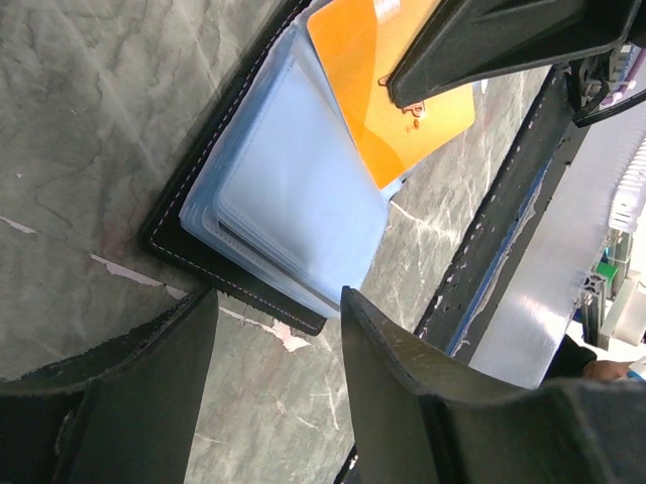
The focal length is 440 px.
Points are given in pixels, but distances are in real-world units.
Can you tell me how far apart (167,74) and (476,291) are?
0.298 m

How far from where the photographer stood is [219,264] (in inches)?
5.61

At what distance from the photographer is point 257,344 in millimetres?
178

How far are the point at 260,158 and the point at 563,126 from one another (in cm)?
32.8

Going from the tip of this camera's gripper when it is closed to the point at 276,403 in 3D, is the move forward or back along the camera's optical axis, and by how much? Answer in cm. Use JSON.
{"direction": "forward", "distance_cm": 5.4}

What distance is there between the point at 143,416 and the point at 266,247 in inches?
2.90

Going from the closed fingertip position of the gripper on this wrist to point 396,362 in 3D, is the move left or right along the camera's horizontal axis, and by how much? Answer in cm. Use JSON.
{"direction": "right", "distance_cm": 3.0}

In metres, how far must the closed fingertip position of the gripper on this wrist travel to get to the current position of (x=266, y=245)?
0.018

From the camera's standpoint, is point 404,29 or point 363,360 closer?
point 363,360

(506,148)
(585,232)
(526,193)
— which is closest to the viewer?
(506,148)

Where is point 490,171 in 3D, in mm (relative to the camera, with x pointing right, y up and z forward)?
(110, 47, 297)

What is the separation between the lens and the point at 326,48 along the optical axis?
0.469ft

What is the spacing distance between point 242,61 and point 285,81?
0.014 m

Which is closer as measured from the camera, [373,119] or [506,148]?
[373,119]

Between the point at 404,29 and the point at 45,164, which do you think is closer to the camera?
the point at 45,164

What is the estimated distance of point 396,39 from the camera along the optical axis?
15.3 cm

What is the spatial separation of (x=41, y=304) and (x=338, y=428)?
194 mm

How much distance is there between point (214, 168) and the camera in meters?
0.124

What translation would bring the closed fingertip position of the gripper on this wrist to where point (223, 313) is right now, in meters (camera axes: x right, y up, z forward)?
(-0.020, -0.008, 0.010)

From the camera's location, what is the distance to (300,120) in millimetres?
141

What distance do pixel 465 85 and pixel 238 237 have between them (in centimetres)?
11.6

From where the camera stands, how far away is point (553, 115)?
0.348 m

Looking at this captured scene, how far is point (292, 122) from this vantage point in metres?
0.139

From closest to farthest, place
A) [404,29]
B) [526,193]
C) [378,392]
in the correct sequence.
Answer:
[378,392], [404,29], [526,193]

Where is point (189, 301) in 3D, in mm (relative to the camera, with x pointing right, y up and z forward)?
(-38, -17, 121)

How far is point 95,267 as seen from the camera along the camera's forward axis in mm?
117

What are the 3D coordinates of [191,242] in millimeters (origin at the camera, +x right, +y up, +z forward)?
(-41, 0, 132)
